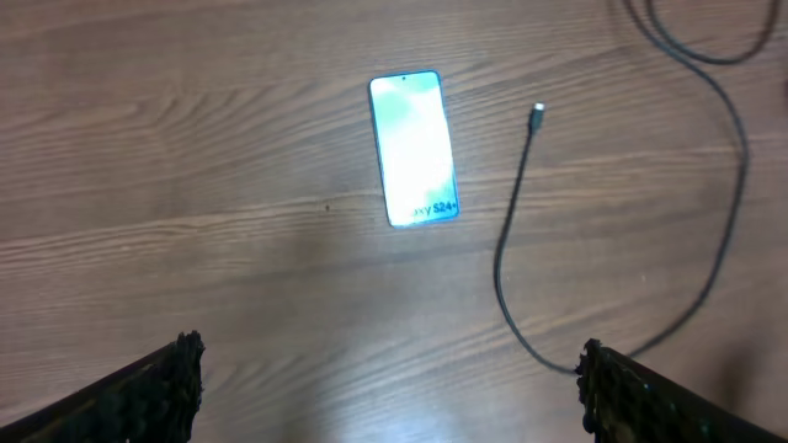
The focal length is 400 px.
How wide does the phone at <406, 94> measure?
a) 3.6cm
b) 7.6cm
b) 7.6cm

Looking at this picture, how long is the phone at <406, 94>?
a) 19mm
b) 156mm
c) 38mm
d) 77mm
b) 156mm

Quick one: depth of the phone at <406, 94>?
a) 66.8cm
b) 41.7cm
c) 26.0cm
b) 41.7cm

